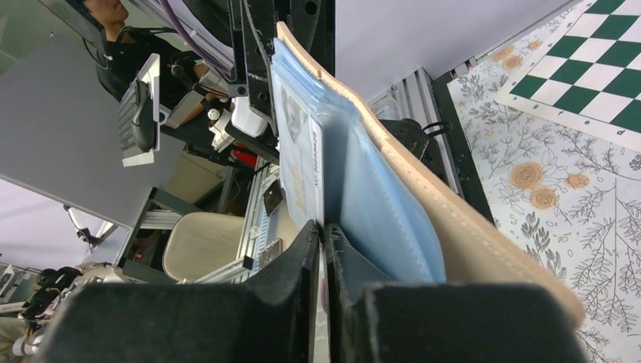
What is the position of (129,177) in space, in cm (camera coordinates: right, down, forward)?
(-122.8, -5.0, 205.5)

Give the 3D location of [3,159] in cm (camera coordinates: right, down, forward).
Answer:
(-163.1, -13.3, 164.9)

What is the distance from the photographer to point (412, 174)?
0.276 ft

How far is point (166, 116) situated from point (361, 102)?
0.775 m

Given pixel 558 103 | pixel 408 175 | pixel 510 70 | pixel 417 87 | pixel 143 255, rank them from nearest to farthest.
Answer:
1. pixel 408 175
2. pixel 558 103
3. pixel 510 70
4. pixel 417 87
5. pixel 143 255

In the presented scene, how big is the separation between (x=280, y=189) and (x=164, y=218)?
172.9 centimetres

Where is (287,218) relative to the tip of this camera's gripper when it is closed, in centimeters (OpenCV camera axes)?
(-8.3, 6.0, 61.5)

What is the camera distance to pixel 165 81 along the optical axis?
0.728 meters

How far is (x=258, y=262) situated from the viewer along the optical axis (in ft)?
2.475

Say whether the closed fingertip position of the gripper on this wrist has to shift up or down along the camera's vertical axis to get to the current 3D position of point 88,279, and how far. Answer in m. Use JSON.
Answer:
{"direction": "down", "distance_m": 0.243}

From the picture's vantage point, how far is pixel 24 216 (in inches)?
96.48

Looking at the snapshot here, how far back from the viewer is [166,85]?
28.87 inches

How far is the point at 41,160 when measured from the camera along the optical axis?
5.772 ft

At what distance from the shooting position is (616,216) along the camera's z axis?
33.4cm

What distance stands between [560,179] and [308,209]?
0.375 metres

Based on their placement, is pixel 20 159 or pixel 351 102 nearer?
pixel 351 102

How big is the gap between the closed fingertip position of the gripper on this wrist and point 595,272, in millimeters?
331

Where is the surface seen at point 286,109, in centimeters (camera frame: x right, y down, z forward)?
(-1.6, -3.2, 13.9)

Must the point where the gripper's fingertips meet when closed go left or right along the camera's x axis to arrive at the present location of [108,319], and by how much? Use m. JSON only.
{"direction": "left", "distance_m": 0.020}

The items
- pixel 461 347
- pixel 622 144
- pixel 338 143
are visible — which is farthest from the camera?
pixel 622 144

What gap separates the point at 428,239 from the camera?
78mm

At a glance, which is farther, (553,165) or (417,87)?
(417,87)

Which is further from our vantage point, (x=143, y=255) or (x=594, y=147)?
(x=143, y=255)

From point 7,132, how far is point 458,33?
7.210ft

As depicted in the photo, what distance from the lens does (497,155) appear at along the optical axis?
0.463 meters

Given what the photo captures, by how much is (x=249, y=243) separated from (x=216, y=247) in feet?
2.113

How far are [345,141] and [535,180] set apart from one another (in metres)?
0.397
